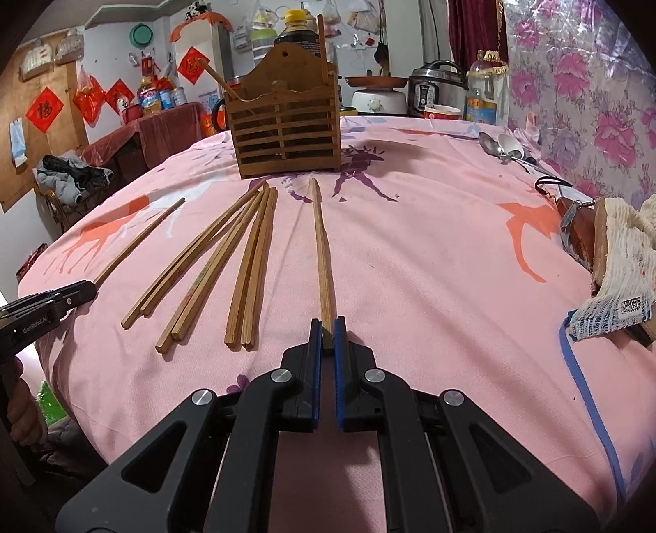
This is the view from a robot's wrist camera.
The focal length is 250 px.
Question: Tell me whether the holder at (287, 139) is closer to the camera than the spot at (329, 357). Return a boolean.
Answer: false

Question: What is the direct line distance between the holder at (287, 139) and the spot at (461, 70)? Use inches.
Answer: 35.8 inches

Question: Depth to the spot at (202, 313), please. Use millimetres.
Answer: 144 millimetres

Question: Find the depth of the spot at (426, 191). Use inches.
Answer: 9.6 inches

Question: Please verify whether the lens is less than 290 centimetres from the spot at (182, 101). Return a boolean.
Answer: true

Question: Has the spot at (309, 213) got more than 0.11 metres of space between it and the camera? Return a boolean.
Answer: true

